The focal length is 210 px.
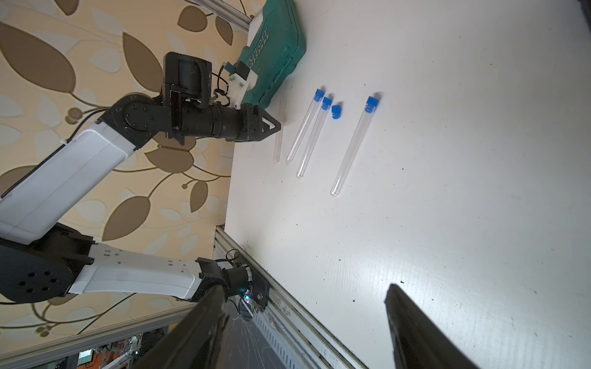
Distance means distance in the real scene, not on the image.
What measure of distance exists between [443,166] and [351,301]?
8.83 inches

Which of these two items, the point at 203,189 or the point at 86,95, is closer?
the point at 86,95

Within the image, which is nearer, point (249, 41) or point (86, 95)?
point (86, 95)

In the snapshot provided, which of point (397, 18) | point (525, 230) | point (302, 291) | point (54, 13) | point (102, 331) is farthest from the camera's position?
point (102, 331)

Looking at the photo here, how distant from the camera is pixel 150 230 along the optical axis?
686mm

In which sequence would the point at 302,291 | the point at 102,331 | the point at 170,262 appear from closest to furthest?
the point at 302,291 → the point at 170,262 → the point at 102,331

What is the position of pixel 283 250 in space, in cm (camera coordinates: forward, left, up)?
(46.4, 3.6, -14.6)

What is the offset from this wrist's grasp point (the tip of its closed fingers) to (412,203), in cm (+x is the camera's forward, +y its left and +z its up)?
(17.1, -14.2, 2.4)

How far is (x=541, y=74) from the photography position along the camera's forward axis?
0.624ft

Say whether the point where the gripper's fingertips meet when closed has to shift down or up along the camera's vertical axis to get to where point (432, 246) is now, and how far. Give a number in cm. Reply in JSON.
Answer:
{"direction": "down", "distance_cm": 2.3}

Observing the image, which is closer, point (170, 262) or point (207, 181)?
point (170, 262)

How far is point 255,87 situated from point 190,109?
0.208m

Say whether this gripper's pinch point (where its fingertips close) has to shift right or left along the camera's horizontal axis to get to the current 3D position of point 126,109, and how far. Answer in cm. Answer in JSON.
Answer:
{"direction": "left", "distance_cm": 26.2}

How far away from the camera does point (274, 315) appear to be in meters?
0.473

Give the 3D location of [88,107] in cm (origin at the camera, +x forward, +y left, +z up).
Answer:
(56.1, 57.6, 18.5)

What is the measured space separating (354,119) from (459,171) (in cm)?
16.6

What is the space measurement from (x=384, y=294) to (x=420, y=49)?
1.023ft

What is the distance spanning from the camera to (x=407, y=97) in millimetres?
282

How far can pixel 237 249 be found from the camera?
0.642 m

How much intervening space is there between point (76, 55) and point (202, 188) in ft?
1.493

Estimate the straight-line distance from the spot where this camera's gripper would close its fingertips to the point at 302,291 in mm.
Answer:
348

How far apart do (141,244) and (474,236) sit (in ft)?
2.808

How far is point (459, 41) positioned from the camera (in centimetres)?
24.2

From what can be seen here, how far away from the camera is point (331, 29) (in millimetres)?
405

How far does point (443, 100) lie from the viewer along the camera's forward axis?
0.815ft

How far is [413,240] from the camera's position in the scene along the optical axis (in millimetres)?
261

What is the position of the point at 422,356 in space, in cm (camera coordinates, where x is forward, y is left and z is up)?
(6.8, -4.0, -5.4)
